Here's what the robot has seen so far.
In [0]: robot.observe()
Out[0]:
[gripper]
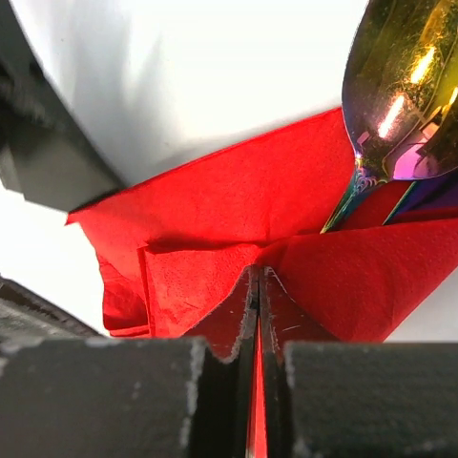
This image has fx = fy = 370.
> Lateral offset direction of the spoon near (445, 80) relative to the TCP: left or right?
Right for the spoon near (445, 80).
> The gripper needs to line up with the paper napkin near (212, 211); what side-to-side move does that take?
20mm to the left, more or less.
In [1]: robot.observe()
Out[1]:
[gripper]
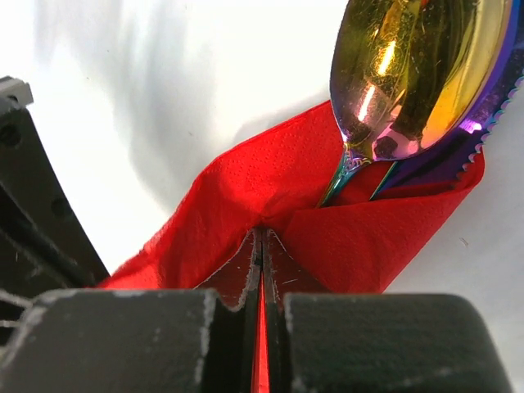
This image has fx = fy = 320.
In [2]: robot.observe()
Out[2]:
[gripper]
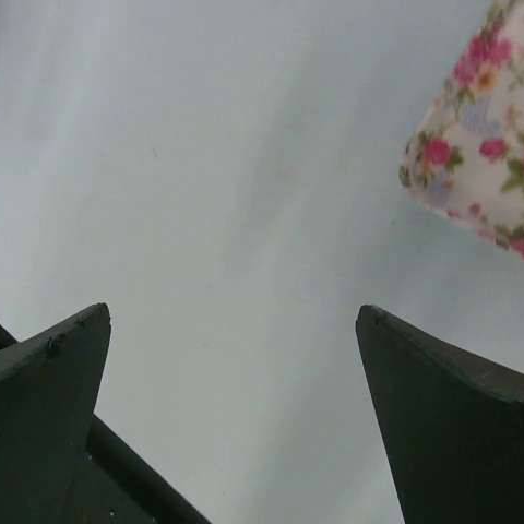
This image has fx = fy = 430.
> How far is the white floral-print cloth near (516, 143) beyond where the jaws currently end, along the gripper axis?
Approx. 132mm.
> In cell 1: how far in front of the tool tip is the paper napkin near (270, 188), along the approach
That'd be 7mm.
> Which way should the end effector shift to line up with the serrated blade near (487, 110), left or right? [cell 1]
My answer: right.
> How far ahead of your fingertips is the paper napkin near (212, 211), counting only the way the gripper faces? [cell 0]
About 23mm along the axis.
